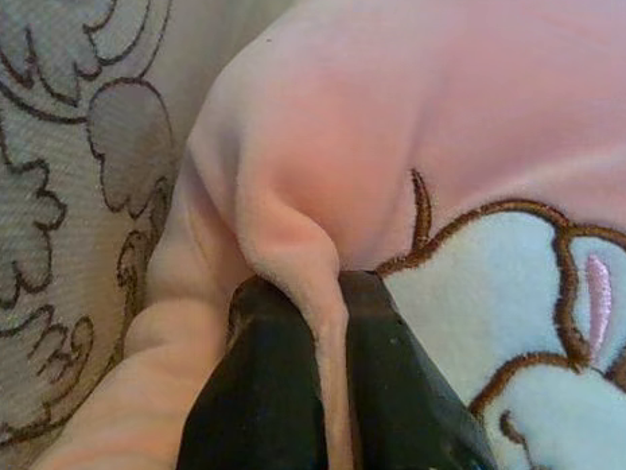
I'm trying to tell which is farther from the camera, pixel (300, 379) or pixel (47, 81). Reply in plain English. Pixel (47, 81) is deeper.
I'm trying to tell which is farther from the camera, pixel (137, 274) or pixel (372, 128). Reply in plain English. Pixel (137, 274) is deeper.
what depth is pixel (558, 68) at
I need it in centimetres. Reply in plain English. Somewhere near 10.9cm.
